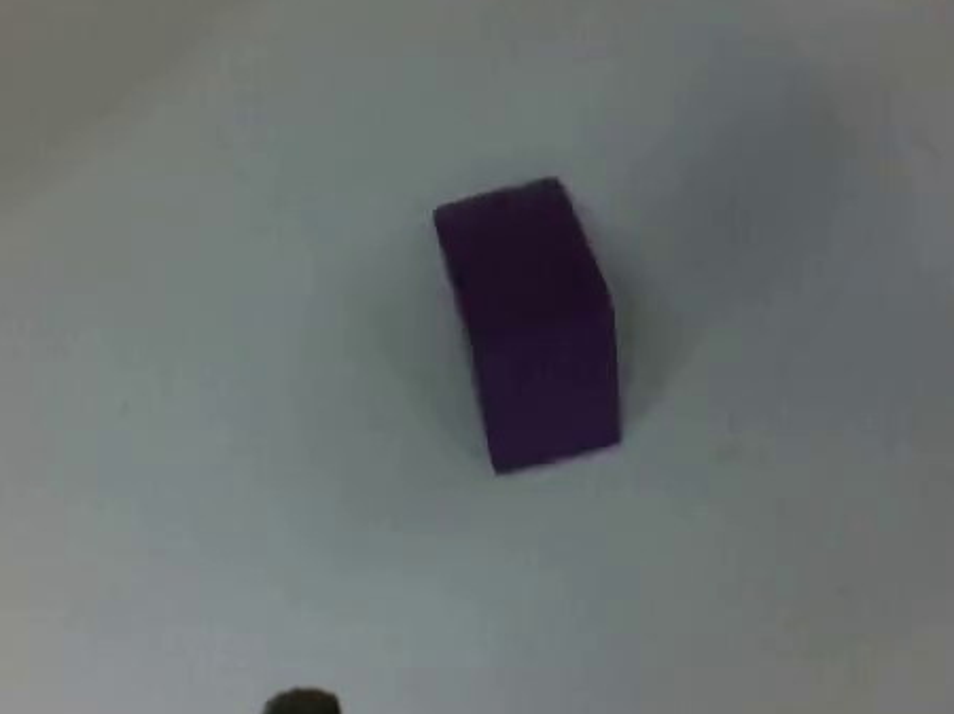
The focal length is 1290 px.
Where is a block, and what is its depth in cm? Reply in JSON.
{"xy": [528, 320], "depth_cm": 25.0}
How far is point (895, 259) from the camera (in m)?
0.288
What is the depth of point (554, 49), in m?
0.286
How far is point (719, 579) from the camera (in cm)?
28.7
